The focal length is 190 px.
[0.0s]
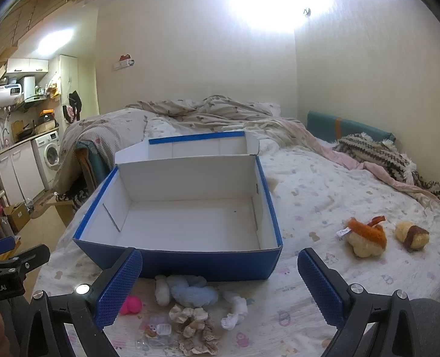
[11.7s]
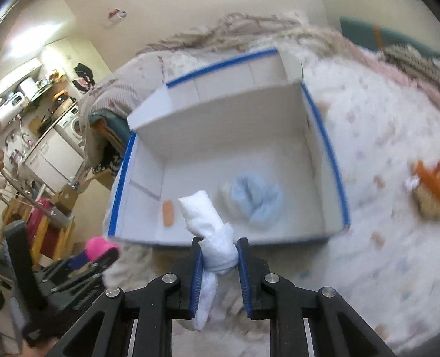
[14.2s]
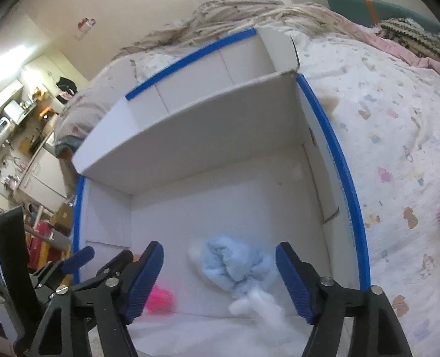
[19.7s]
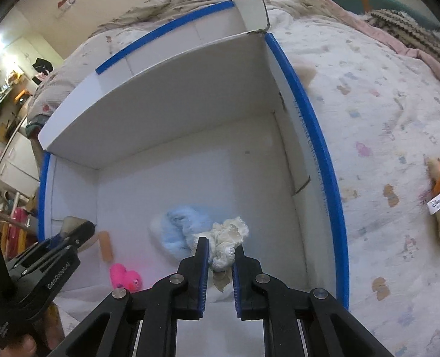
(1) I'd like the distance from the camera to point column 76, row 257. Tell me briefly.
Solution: 11.0cm, roughly.
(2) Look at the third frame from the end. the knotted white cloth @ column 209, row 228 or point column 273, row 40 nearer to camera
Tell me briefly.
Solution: The knotted white cloth @ column 209, row 228 sits closer.
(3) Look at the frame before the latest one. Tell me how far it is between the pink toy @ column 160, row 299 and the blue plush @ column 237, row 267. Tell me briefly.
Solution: That's roughly 13.6cm.
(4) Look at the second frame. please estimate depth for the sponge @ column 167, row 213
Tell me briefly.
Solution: 36.8cm from the camera.
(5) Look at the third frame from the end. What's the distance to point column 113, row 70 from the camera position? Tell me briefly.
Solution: Around 140.8cm.
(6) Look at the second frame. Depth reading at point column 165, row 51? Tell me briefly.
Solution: It's about 104.6cm away.
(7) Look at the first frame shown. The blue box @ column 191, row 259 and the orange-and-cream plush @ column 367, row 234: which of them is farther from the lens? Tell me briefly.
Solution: The orange-and-cream plush is farther.
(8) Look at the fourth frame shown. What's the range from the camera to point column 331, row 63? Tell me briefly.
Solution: It's 31.0cm away.
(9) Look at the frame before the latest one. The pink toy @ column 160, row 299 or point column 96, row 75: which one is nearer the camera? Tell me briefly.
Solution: That would be the pink toy @ column 160, row 299.
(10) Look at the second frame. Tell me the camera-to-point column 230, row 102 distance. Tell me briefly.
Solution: The camera is 30.2cm from point column 230, row 102.
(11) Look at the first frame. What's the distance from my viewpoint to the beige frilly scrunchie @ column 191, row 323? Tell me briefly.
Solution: It's 18.4cm away.
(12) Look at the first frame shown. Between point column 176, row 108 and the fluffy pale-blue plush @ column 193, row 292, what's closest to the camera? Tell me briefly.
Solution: The fluffy pale-blue plush @ column 193, row 292 is the nearer one.
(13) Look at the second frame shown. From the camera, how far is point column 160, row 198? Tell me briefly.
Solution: I'd say 40.7cm.
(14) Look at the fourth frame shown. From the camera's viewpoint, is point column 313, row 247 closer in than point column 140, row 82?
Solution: Yep
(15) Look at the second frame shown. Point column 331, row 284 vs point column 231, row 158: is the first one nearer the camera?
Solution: Yep
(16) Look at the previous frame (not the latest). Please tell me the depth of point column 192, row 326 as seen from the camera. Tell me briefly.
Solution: About 19.6cm from the camera.
